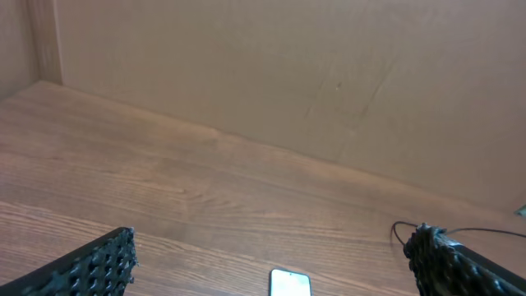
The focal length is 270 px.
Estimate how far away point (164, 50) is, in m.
0.658
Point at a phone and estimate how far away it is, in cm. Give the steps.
Location: (289, 283)
Endpoints: (269, 282), (310, 282)
Size in the image = 310 - 269 = 41 px
True size ≈ 7.6 cm
Distance from the camera = focal length · true size / size in the image = 270 · 7.6 / 41 = 50.0 cm
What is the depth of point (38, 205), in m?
0.453
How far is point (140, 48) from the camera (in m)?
0.657
